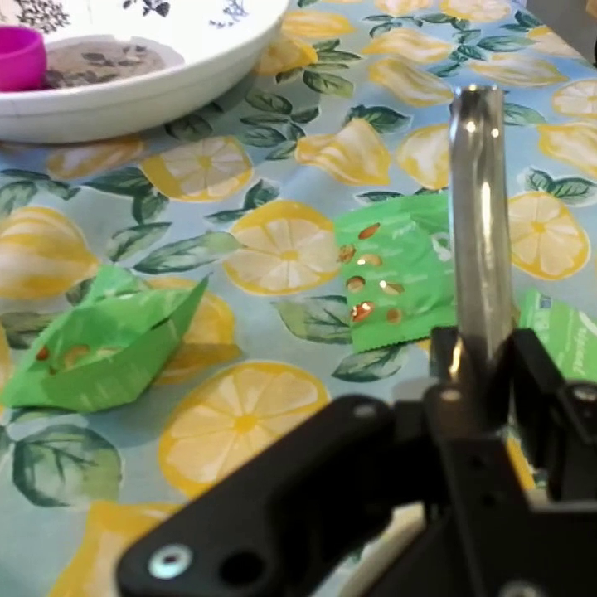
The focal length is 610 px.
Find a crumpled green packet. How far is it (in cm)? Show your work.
Pixel: (102, 344)
Edge pixels: (68, 311), (151, 382)
Size in pixels = √((151 - 68)² + (382 - 311)²) = 109 px
True size ≈ 5.0 cm
Depth = focal length · true size / size in pixels = 610 · 5.0 / 109 = 28.0 cm
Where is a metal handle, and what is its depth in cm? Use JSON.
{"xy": [478, 224], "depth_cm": 16.2}
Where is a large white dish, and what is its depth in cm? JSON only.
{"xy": [176, 108], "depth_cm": 41.6}
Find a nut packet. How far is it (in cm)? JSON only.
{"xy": [392, 278], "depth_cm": 33.8}
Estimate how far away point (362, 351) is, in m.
0.316
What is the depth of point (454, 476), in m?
0.094
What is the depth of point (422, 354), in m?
0.314
